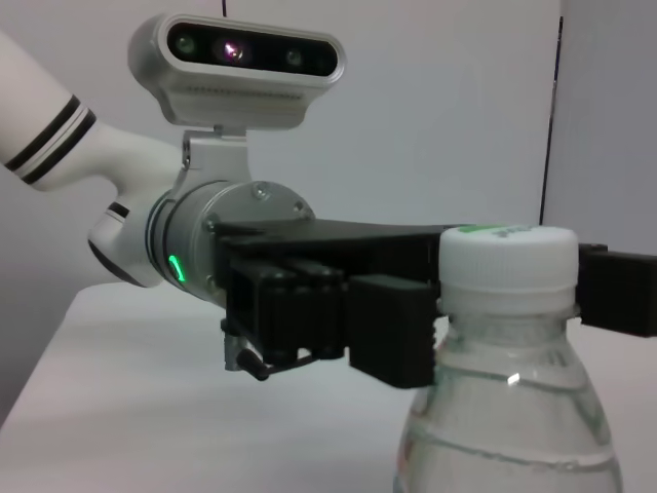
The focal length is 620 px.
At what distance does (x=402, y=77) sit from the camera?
74.0cm

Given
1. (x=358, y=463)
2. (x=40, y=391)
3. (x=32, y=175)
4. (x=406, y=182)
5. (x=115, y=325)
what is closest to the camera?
(x=32, y=175)

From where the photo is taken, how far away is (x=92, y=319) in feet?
2.163

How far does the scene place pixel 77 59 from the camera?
67.7 centimetres

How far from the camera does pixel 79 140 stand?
36.7 centimetres

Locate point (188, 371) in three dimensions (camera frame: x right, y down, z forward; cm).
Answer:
(-13.1, 11.0, 55.7)

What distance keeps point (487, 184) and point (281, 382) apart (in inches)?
16.19

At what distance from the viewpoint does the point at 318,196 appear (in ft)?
2.528

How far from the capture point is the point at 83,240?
74.0 centimetres

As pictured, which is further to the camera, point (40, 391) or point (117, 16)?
point (117, 16)

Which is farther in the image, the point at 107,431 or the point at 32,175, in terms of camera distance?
the point at 107,431

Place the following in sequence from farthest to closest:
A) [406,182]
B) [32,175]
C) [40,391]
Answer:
[406,182] > [40,391] > [32,175]

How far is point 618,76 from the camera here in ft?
2.153

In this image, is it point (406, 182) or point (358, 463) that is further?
point (406, 182)

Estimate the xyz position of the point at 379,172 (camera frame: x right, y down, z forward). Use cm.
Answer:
(5.5, -9.5, 77.3)

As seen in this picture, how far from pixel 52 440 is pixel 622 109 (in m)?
0.612

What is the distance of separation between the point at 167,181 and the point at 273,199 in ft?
0.421

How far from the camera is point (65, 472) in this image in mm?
427

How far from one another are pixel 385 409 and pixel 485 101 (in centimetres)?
43.5

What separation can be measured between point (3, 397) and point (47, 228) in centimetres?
23.3

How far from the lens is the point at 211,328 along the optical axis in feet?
2.097

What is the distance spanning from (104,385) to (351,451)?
22.8 centimetres

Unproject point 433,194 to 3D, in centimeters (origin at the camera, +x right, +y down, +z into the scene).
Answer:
(12.6, -6.8, 79.5)
